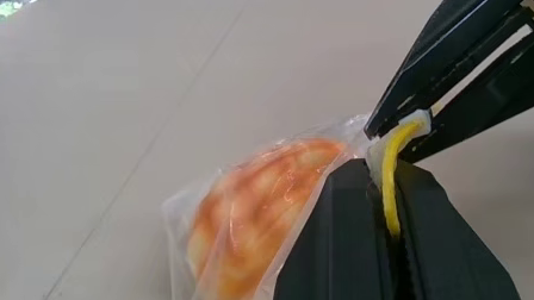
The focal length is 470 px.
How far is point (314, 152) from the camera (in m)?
0.188
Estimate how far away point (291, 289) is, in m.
0.063
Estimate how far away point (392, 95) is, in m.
0.117
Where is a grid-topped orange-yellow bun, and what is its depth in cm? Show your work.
Location: (248, 213)
Edges: (200, 290), (292, 142)
Size in the image = √((292 − 200)² + (290 − 142)²) = 174 px
Real size ≈ 7.1 cm
Depth = focal length × real size ÷ size in the image = 470 × 7.1 ÷ 174 = 19.2 cm
